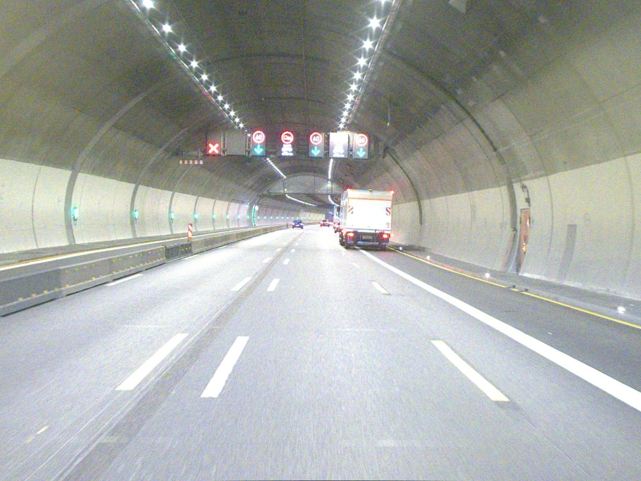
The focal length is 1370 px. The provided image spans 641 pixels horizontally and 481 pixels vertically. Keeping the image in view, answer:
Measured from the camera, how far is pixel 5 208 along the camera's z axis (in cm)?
4303

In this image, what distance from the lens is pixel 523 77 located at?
3566 centimetres

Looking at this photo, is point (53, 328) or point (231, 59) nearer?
point (53, 328)

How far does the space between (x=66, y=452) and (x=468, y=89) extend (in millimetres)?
37079

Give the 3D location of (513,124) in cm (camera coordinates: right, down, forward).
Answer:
(599, -359, 4264)

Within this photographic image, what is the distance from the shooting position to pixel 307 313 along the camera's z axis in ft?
73.1

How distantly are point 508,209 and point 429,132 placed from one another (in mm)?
14185

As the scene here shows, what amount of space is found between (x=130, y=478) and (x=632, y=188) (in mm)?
23935

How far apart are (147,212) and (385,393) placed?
65.9 meters

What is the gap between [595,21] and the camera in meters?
25.8

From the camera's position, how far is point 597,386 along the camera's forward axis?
43.2 ft

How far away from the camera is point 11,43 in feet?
112

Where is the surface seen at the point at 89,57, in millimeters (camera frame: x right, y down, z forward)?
(-6950, -5495, 41421)

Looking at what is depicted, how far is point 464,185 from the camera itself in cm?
6544

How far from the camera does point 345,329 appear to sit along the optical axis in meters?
19.3

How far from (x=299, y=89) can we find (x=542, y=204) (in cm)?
3070

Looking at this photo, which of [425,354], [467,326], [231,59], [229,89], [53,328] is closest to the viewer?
[425,354]

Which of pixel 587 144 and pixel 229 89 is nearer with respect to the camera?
pixel 587 144

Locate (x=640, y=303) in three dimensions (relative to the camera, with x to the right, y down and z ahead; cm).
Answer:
(624, 121, 2673)

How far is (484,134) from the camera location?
4936 centimetres

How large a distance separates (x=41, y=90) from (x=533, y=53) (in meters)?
15.6

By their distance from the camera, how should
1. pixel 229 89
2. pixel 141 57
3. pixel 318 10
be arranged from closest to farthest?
1. pixel 318 10
2. pixel 141 57
3. pixel 229 89

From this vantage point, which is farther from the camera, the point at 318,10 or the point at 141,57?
the point at 141,57
